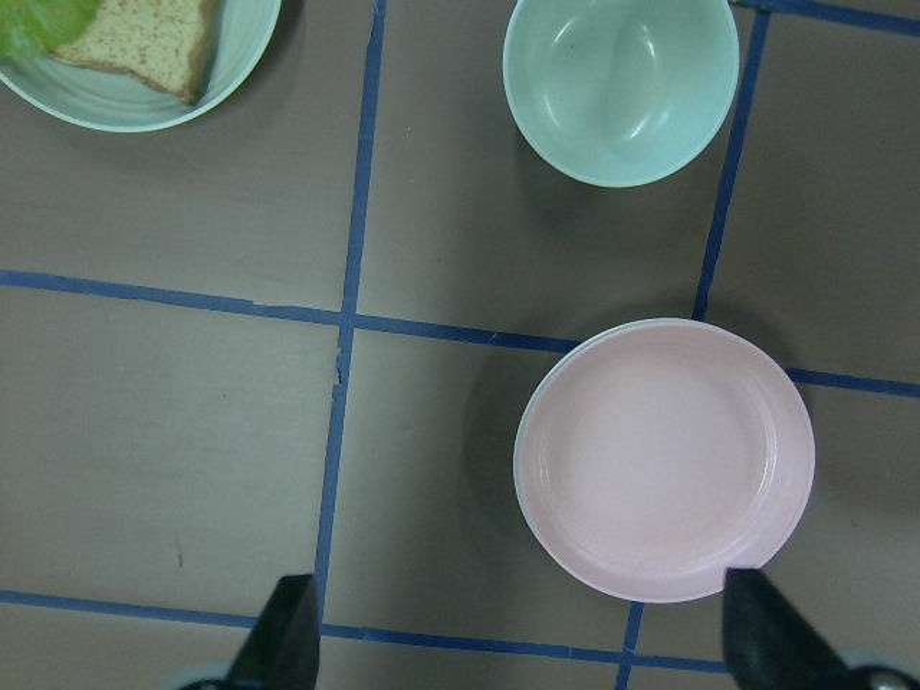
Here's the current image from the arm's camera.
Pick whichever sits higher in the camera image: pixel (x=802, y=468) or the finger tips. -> In the camera image, pixel (x=802, y=468) appears higher than the finger tips.
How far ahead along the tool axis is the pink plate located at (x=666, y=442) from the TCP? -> 31.8 centimeters ahead.
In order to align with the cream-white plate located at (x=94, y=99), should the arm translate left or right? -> Hmm, left.
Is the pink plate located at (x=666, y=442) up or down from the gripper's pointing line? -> Move down.
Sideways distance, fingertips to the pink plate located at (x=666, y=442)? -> Should be 13.1 centimeters right.
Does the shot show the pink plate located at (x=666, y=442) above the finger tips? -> Yes.
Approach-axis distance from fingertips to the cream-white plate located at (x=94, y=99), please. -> Something like 28.0 centimeters.
